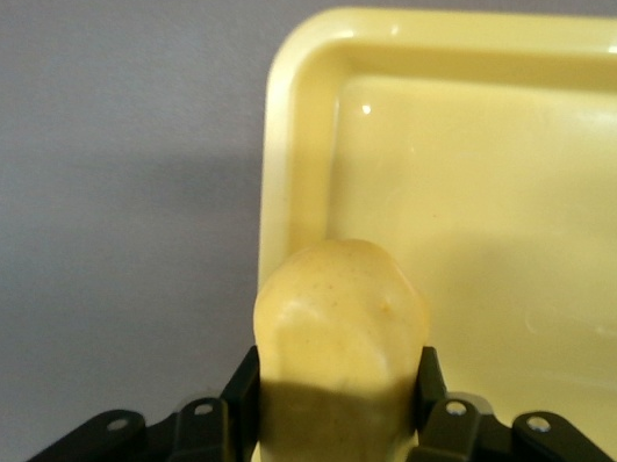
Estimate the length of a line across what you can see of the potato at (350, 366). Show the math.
Actual size: about 4.8 cm
Edge pixels: (259, 365), (418, 367)
Size in the image = sqrt((418 - 259)^2 + (367 - 365)^2) = 159 px
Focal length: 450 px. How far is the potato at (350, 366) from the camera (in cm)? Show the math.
Distance from the camera = focal length * actual size / size in the image = 450 * 4.8 / 159 = 13.6 cm
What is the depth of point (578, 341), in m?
0.216
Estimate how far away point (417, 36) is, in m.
0.191
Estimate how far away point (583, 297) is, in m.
0.212
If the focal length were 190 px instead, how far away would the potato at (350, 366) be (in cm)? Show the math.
Distance from the camera = focal length * actual size / size in the image = 190 * 4.8 / 159 = 5.7 cm
